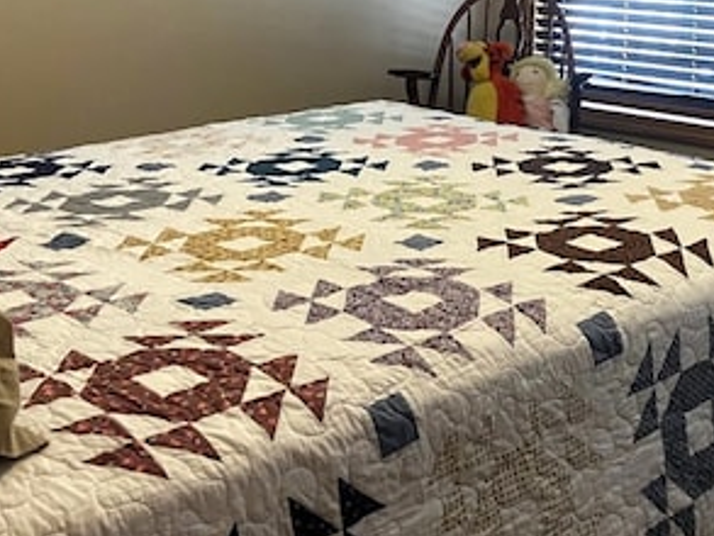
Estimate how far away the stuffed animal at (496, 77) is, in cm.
389.2
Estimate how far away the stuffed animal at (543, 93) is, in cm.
393.6
